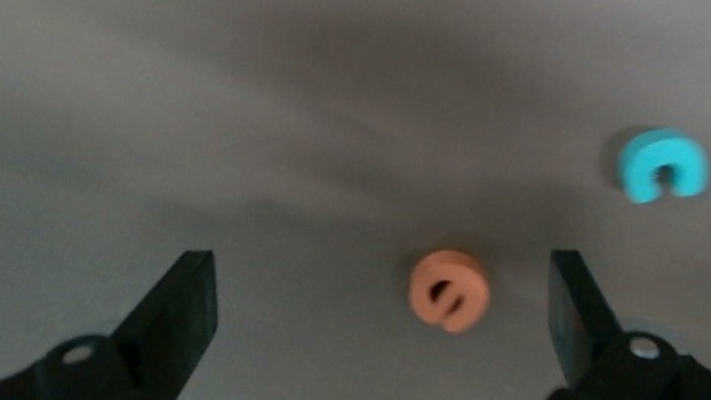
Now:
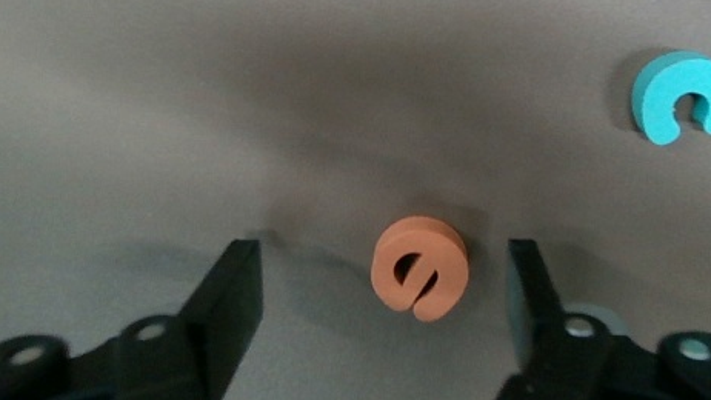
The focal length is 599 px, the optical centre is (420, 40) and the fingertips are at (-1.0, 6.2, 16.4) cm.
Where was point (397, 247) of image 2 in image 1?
[433, 274]
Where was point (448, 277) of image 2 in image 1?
[471, 301]
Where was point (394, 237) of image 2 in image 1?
[431, 267]
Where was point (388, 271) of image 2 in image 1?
[423, 291]
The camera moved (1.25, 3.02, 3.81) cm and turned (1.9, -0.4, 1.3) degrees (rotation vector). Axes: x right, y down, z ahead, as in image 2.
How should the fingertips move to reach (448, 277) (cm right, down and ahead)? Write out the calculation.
Same point in image 1: (471, 301)
Lens distortion: small
Without the rotation = (471, 301) rotated by (-1.9, 0.4, -1.3) degrees = (482, 324)
Shift in y = 324 - 277 = 47 px
Pixels from centre = 324 - 40 = 284 px
Depth = (focal length * move down - pixels from centre * move ahead) / shift = (599 * 3.02 - 284 * 3.81) / 47 = (1808.98 - 1082.04) / 47 = 726.94 / 47 = 15.5 cm
Right of the camera = (x - centre x) * depth / focal length = (448 - 420) * 15.5 / 599 = 0.7 cm
Down from the camera = (y - centre y) * depth / focal length = (277 - 40) * 15.5 / 599 = 6.1 cm
Offset = (right, down, depth) - fingertips = (0.7, 6.1, 15.5) - (-1.0, 6.2, 16.4) = (1.7, -0.1, -0.9) cm
Is that point where the fingertips would close? yes
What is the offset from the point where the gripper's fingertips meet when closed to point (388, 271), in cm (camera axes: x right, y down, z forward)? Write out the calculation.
Same point in image 1: (423, 291)
Lens distortion: small
Without the rotation = (423, 291) rotated by (-1.9, 0.4, -1.3) degrees = (433, 315)
Shift in x = 433 - 388 = 45 px
Pixels from centre = 433 - 420 = 13 px
Depth = (focal length * move right - pixels from centre * move ahead) / shift = (599 * 1.25 - 13 * 3.81) / 45 = (748.75 - 49.53) / 45 = 699.22 / 45 = 15.5 cm
Right of the camera = (x - centre x) * depth / focal length = (388 - 420) * 15.5 / 599 = -0.8 cm
Down from the camera = (y - centre y) * depth / focal length = (271 - 40) * 15.5 / 599 = 6.0 cm
Offset = (right, down, depth) - fingertips = (-0.8, 6.0, 15.5) - (-1.0, 6.2, 16.4) = (0.2, -0.2, -0.9) cm
Is that point where the fingertips would close? yes
